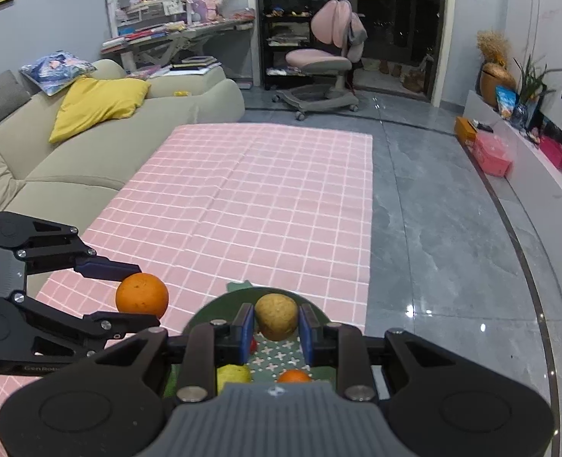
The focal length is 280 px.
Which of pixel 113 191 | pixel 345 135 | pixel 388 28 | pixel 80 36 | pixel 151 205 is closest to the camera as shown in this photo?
pixel 151 205

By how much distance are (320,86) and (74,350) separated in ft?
7.994

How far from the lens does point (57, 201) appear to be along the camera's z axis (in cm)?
67.0

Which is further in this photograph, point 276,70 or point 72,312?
point 276,70

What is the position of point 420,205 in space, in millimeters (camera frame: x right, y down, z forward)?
(661, -116, 1245)

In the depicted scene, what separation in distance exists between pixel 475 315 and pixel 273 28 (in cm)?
266.0

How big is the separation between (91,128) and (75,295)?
2.995 ft

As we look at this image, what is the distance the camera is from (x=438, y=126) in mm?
1965

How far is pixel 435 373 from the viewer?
2.34 inches

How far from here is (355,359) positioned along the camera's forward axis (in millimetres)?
72

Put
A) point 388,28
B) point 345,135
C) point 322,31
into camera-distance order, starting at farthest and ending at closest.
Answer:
point 388,28, point 322,31, point 345,135

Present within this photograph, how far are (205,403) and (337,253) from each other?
47.6 centimetres

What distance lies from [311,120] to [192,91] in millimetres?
913

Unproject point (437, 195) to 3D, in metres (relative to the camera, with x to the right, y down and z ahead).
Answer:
(0.795, -0.177, 1.301)

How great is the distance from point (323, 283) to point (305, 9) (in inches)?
94.83

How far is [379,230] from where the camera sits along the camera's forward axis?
1132mm

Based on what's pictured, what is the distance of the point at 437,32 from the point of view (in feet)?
6.269

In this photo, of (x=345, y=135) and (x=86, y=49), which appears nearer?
(x=345, y=135)

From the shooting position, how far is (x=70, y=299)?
43.6cm

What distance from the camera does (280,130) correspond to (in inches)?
34.46

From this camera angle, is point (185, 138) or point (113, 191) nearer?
point (113, 191)

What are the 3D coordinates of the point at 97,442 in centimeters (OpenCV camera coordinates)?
(-3.4, 3.9, 3.3)

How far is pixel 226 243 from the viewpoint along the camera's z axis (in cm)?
53.3
